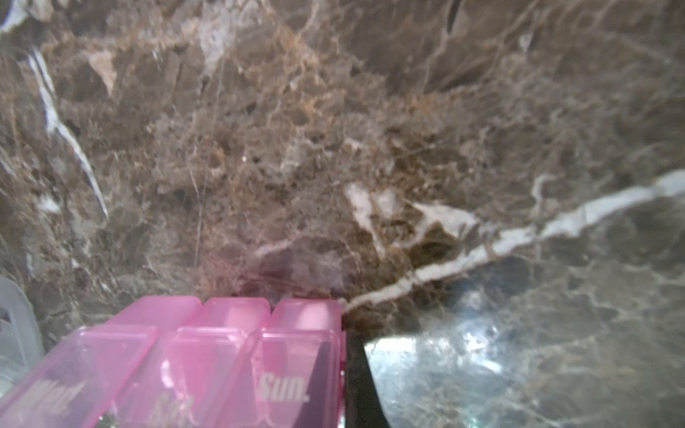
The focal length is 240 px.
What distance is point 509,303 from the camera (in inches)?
3.25

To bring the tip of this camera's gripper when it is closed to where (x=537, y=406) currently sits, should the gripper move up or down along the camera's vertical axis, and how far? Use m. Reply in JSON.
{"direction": "down", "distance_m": 0.017}

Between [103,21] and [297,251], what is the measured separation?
0.112m

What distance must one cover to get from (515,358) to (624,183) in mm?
62

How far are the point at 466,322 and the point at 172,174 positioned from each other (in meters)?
0.129

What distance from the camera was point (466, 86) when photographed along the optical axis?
70 millimetres

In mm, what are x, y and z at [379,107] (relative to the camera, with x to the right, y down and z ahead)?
(12, -32, 77)

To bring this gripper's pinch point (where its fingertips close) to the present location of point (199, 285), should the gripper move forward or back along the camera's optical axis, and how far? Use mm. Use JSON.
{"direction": "forward", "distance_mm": 18}

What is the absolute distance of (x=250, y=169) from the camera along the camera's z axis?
0.093 meters

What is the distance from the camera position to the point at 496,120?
0.071 metres

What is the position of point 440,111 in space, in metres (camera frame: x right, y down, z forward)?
(0.030, -0.029, 0.074)

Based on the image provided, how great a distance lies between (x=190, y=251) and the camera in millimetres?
110

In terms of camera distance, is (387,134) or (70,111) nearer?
(387,134)

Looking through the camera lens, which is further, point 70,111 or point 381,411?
point 70,111

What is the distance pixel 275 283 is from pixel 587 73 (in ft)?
0.392

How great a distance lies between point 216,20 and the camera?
0.083 metres

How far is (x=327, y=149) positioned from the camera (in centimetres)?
8.4

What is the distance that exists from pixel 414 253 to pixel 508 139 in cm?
4.4

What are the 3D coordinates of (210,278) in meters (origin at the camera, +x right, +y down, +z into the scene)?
(-0.061, 0.028, 0.111)

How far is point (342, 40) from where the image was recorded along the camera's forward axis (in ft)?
0.246

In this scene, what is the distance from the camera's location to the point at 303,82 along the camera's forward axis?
0.265 ft

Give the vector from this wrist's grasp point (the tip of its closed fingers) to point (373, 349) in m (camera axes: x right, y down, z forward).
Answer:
(0.013, 0.002, 0.004)

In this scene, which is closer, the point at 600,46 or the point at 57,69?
the point at 600,46

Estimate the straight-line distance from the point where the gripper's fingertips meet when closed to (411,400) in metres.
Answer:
0.038

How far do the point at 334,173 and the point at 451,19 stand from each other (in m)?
0.054
